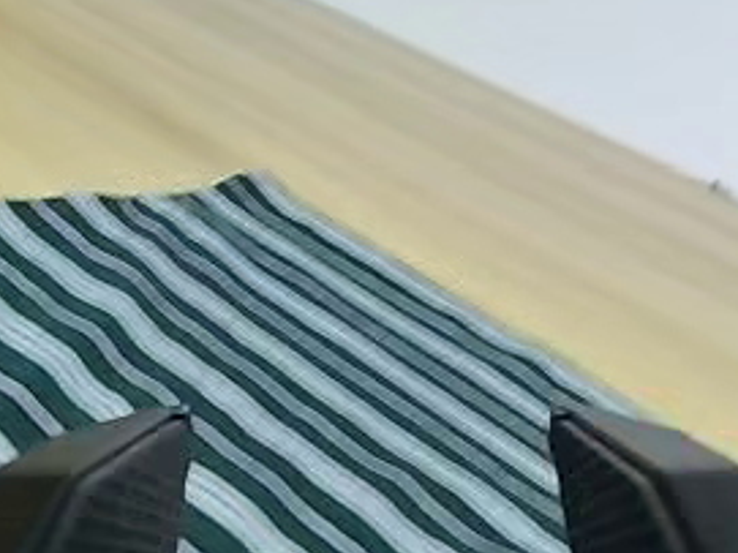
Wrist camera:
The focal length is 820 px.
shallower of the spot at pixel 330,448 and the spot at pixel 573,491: spot at pixel 573,491
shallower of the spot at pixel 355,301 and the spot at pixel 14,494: spot at pixel 14,494
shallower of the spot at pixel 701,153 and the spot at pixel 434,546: spot at pixel 434,546
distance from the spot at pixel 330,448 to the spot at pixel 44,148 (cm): 20.7
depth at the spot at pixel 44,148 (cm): 36.0
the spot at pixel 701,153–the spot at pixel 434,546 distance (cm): 60.3
